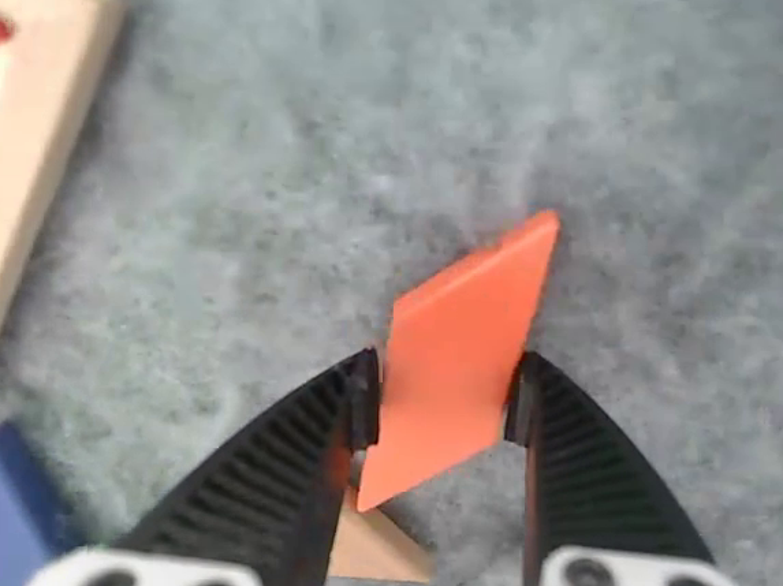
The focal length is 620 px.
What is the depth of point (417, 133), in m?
0.10
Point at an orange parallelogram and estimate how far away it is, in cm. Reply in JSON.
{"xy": [473, 305], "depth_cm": 11.0}
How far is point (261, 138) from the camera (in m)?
0.11
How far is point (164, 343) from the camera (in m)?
0.12
